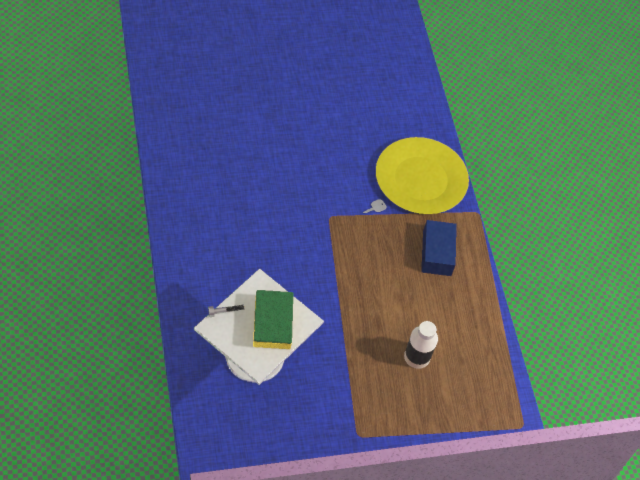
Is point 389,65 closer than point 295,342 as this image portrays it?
No

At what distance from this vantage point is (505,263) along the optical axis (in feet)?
11.166

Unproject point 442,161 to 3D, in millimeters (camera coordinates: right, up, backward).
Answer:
(245, 157, -2478)

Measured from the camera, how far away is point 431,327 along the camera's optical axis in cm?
215.5

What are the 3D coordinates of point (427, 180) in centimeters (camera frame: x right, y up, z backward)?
(21.3, 11.8, -245.3)

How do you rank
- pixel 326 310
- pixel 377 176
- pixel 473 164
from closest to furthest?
pixel 326 310, pixel 377 176, pixel 473 164

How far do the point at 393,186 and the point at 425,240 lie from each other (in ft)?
0.495

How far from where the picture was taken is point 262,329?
207.1cm

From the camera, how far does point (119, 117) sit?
3.530 m

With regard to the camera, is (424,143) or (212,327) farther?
(424,143)

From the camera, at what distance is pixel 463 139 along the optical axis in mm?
3623

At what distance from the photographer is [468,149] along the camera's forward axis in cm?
360.5

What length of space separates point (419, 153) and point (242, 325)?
597 millimetres

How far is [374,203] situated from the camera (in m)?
2.410

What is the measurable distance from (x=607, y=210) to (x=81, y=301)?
149.7cm

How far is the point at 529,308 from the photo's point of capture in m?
3.333

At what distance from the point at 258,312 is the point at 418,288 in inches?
14.61
